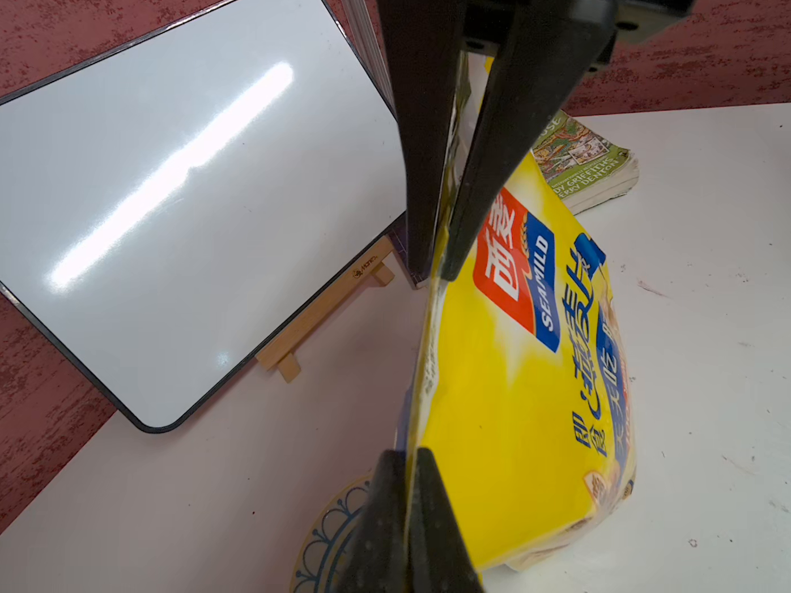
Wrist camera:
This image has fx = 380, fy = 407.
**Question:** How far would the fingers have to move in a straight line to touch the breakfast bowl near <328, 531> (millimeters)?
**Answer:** 221 millimeters

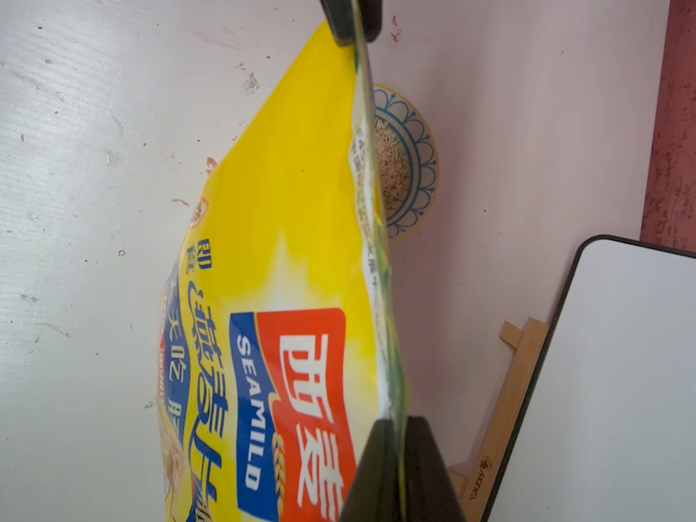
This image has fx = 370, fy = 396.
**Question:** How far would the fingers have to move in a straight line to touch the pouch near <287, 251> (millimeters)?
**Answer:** 69 millimeters

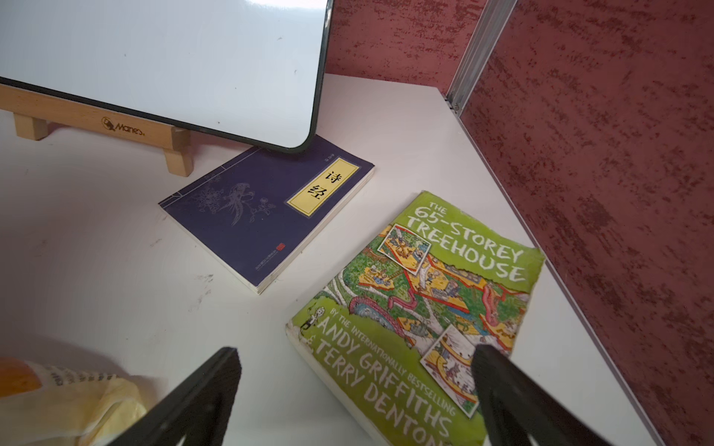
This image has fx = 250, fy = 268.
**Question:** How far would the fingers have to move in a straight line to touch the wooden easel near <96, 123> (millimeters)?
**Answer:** 288 millimeters

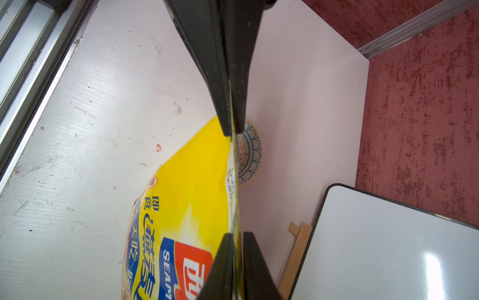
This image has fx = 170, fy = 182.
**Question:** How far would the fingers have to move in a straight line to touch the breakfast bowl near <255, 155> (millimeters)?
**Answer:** 230 millimeters

